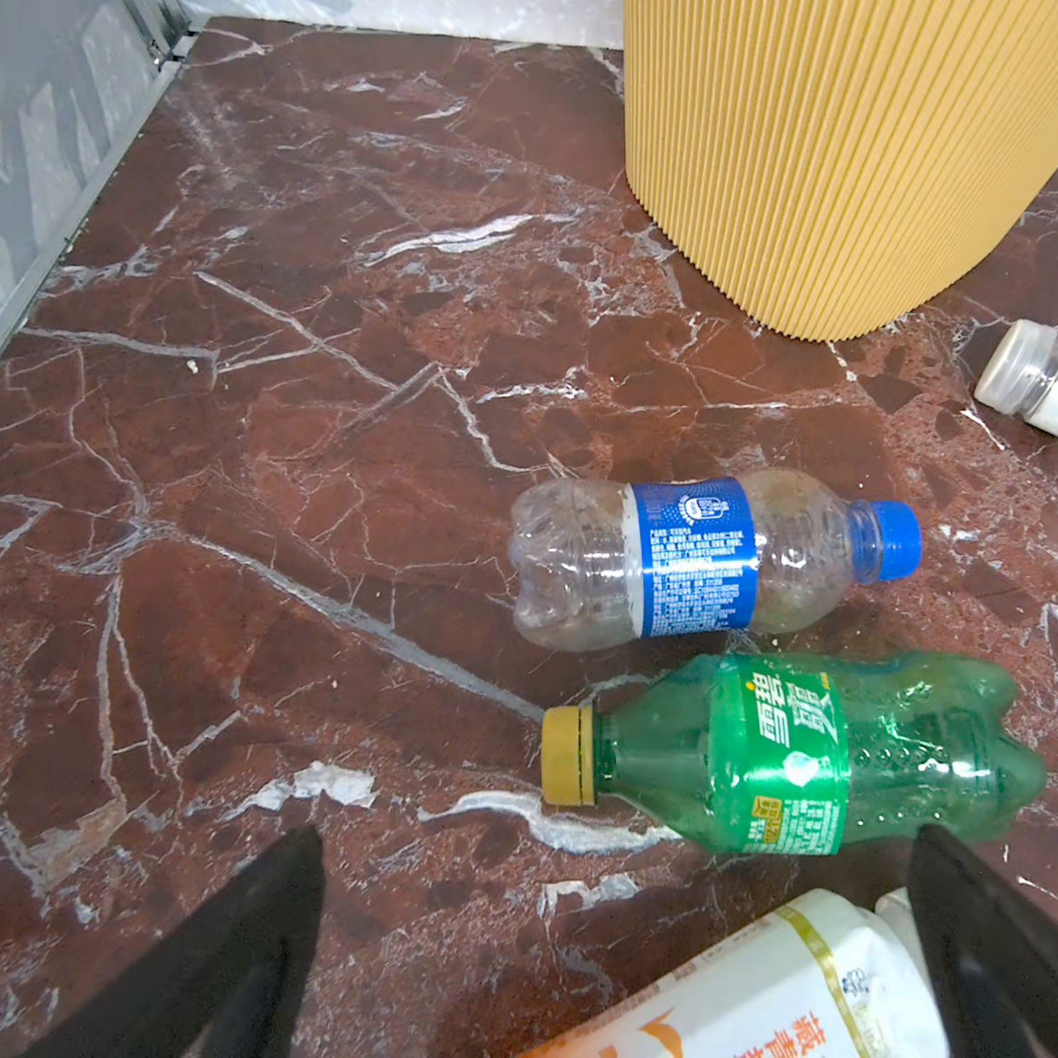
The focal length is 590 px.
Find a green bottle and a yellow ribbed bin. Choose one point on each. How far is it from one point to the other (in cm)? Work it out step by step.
Green bottle: at (801, 755), depth ≈ 18.0 cm
Yellow ribbed bin: at (848, 137), depth ≈ 22.4 cm
Difference in the image plane ≈ 20.4 cm
Depth difference = 22.4 - 18.0 = 4.4 cm
Straight-line distance = √(difference in the image plane² + depth difference²) = √(20.4² + 4.4²) = 20.9 cm
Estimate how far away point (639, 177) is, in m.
0.346
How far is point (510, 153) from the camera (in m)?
0.377
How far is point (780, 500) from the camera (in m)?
0.217
